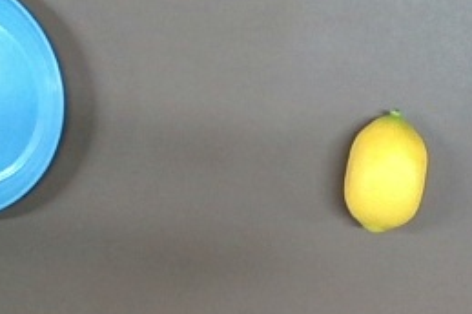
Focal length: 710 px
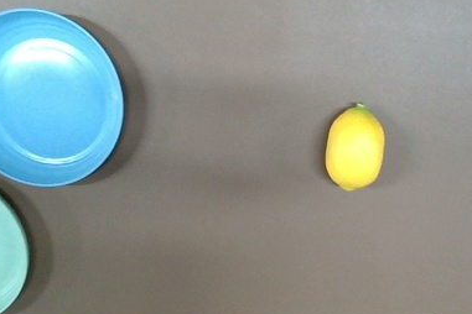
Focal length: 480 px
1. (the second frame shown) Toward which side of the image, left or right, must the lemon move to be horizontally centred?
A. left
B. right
A
